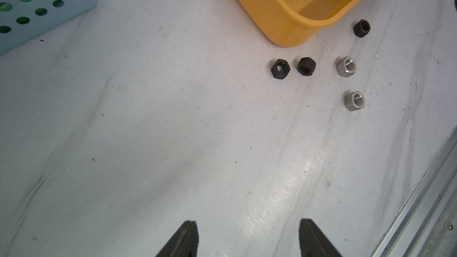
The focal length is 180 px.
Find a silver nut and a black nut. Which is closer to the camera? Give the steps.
Silver nut: at (346, 66), depth ≈ 26.1 cm
Black nut: at (279, 69), depth ≈ 23.4 cm
Depths: 23.4 < 26.1
Answer: black nut
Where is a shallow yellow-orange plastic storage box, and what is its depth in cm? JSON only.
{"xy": [288, 17], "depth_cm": 18.0}
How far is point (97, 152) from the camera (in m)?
0.17
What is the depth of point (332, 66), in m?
0.26
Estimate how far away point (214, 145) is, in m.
0.20
